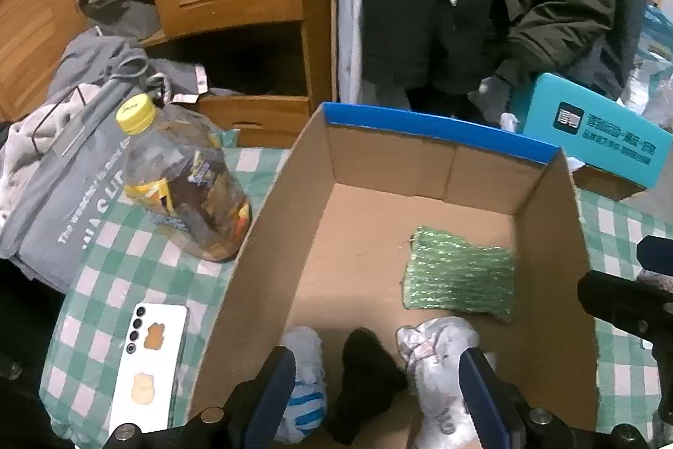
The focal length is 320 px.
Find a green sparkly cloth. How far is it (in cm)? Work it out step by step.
Position in the image: (455, 271)
Opposite edges: (405, 266), (514, 281)
Size in pixels = sqrt((514 - 405)^2 + (281 - 266)^2) = 110 px
Actual size ≈ 10.6 cm
Distance from the camera = focal length * actual size / size in pixels = 320 * 10.6 / 110 = 30.8 cm
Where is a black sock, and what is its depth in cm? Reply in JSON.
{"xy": [364, 381], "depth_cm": 22.4}
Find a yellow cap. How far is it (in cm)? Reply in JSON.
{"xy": [137, 115], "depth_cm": 15.8}
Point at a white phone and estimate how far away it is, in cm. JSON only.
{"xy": [150, 370], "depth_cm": 24.6}
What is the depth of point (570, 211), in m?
0.21
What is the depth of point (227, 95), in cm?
74.5
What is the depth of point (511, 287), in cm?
28.4
